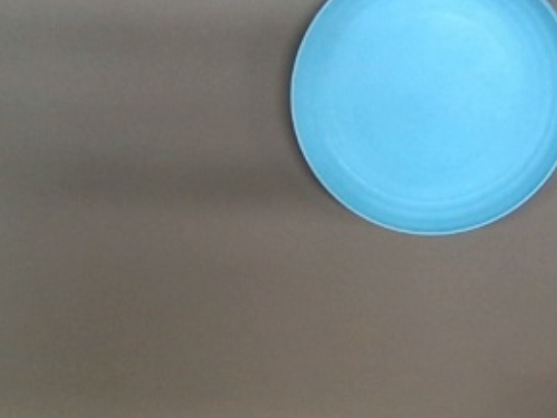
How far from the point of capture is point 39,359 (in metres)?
0.639

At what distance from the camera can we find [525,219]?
21.56 inches

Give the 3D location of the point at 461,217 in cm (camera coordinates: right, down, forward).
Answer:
(13.6, 0.6, 54.0)

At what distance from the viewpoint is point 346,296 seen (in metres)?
0.587

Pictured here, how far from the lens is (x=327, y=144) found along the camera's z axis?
54.3 centimetres

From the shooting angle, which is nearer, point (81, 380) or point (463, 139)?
point (463, 139)

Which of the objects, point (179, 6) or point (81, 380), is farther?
point (81, 380)

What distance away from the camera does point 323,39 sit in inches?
20.41

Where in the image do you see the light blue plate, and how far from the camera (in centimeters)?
(435, 92), 52.4 centimeters

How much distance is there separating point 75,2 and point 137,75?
0.214ft

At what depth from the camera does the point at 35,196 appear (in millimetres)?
592

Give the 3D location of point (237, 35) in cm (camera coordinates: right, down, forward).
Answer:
(-2.8, -12.4, 53.1)

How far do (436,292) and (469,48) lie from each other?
0.191m

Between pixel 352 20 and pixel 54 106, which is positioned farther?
pixel 54 106

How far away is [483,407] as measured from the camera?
23.79 inches

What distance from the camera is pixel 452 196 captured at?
54.2 cm

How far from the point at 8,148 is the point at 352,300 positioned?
28.5 centimetres

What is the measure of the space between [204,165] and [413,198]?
158 millimetres
